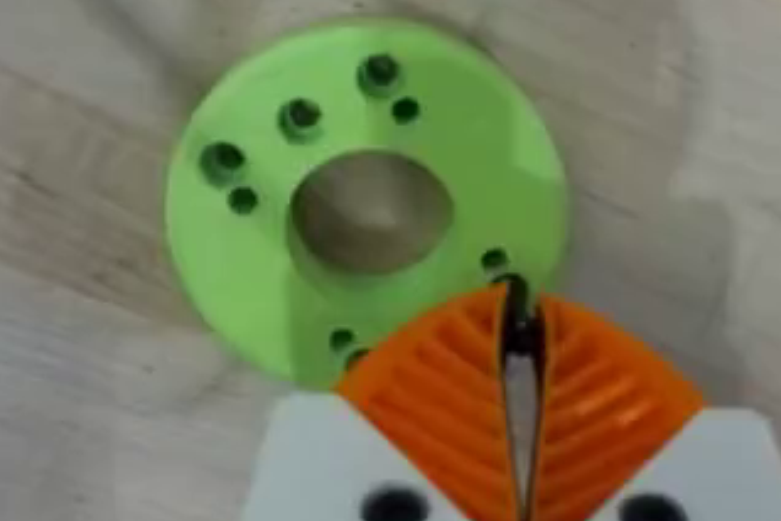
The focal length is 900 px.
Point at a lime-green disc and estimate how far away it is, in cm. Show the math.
Position in the image: (369, 84)
Edges: (180, 270), (532, 108)
Size in the image = √((532 − 180)² + (270 − 108)²) = 387 px
Physical size ≈ 8.9 cm
Depth = focal length × physical size / size in the image = 900 × 8.9 / 387 = 20.7 cm
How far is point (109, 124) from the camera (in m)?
0.209
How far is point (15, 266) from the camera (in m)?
0.218
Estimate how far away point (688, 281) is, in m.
0.239
